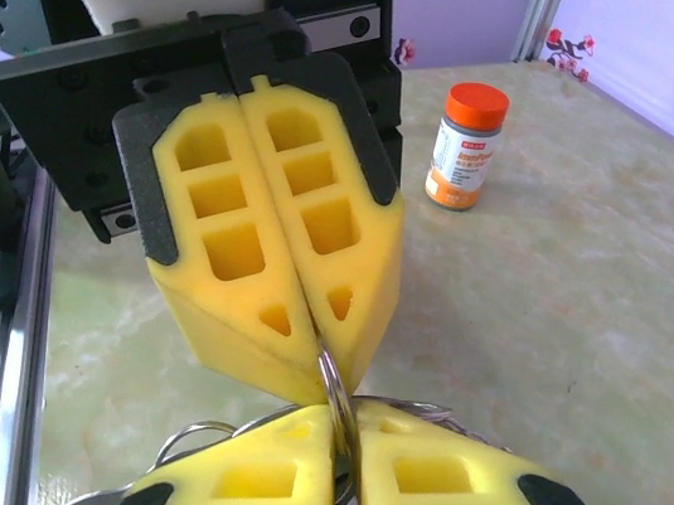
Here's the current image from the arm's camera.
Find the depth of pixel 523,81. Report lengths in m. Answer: 0.71 m
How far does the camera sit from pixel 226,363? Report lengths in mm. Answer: 99 mm
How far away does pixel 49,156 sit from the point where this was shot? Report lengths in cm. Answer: 12 cm
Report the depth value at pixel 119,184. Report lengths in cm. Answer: 14 cm
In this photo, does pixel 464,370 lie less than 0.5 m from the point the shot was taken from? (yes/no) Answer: yes
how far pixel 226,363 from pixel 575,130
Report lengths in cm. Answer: 63 cm
